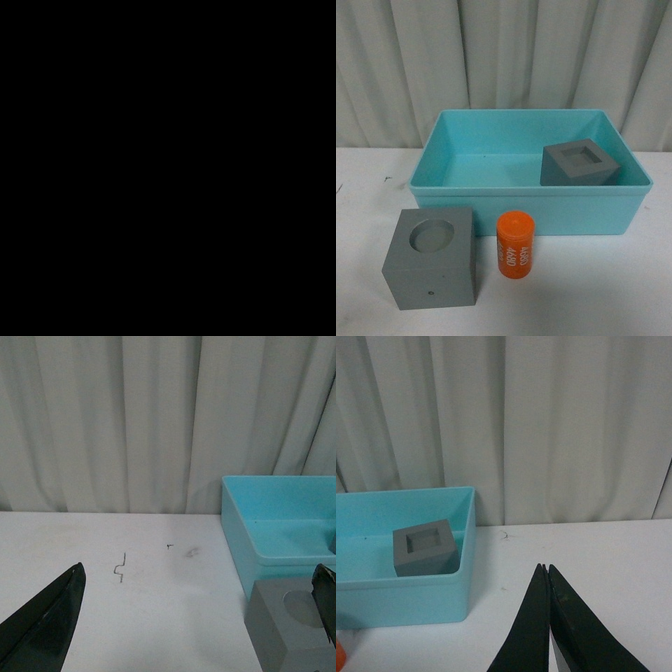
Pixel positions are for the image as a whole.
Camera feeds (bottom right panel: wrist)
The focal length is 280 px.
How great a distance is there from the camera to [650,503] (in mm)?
570

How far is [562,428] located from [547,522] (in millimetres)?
206

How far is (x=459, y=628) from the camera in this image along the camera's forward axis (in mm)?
391

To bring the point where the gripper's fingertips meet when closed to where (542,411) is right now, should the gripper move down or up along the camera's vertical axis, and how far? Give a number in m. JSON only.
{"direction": "up", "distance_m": 0.174}

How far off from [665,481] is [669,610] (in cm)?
25.7

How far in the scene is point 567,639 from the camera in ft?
0.23

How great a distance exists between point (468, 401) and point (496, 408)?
0.159 ft

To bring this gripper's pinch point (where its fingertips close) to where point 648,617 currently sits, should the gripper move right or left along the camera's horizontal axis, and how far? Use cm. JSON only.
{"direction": "right", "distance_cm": 19.8}

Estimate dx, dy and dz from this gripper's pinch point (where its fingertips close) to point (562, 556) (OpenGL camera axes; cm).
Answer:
(9.7, -7.2, -41.0)

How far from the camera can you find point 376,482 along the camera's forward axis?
21.28 inches

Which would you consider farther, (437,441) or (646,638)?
(437,441)

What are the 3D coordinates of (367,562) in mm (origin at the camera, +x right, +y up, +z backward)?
(-251, -107, -515)

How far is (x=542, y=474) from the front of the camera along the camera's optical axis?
52.1 cm

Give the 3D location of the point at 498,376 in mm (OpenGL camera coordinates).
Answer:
(-8, 203, -443)

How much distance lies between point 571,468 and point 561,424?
0.300 feet

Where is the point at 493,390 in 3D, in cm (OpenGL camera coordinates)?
(-1.7, 18.4, -45.3)

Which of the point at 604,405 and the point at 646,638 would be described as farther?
the point at 604,405

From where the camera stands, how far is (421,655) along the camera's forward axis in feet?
1.18

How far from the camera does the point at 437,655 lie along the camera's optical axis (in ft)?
1.18

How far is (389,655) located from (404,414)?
1.172 feet

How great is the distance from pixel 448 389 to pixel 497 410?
0.275 feet

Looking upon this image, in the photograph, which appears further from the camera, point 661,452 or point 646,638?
point 661,452

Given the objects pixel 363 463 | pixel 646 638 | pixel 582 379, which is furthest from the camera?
pixel 363 463

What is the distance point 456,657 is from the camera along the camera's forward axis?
35.5 centimetres

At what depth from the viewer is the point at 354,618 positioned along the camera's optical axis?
1.250ft

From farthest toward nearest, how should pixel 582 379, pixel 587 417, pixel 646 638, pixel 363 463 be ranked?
pixel 363 463
pixel 587 417
pixel 582 379
pixel 646 638

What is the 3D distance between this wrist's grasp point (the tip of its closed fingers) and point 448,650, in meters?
0.33
